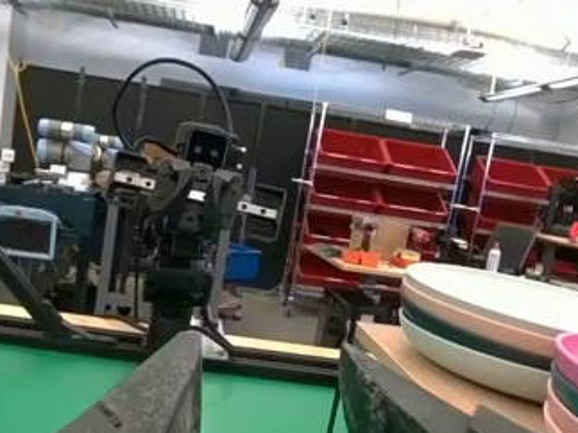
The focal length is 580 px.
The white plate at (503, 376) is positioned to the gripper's right.
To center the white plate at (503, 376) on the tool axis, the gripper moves 168 mm right and 137 mm down.
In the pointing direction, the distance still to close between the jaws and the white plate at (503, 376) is 205 mm.
